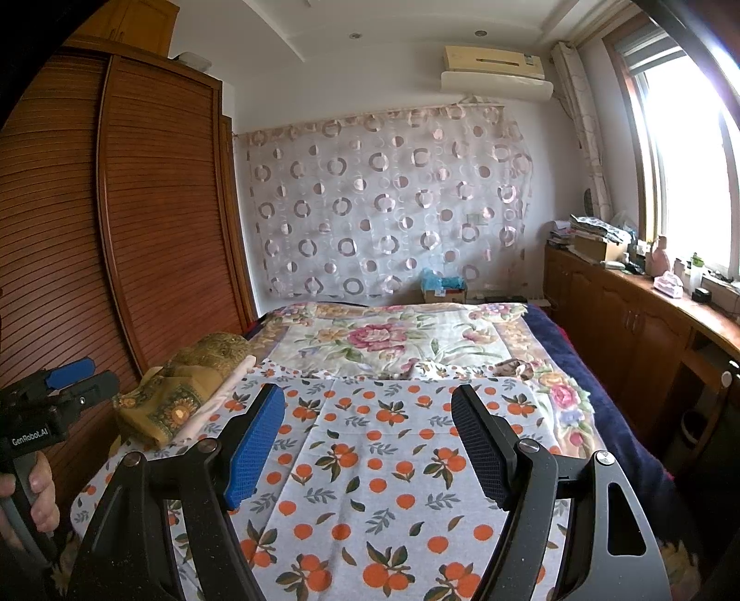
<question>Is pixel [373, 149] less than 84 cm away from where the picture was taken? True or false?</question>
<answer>False</answer>
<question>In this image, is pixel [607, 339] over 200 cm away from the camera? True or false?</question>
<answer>False</answer>
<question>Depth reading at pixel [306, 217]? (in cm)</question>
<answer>209 cm</answer>
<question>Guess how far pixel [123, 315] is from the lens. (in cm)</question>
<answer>68 cm</answer>
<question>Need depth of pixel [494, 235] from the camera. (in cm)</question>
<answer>193 cm</answer>
